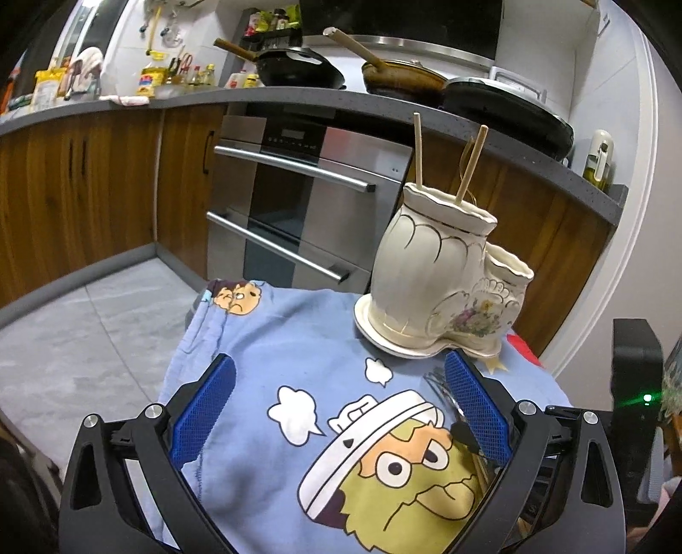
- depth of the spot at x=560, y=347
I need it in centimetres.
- about 37.4 cm
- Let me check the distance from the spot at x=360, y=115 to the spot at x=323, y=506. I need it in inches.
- about 26.8 in
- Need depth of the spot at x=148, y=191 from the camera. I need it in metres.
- about 0.901 m
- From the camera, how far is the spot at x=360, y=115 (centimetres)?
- about 53.8 cm
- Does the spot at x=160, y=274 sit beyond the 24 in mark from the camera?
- yes
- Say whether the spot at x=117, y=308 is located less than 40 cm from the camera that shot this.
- no
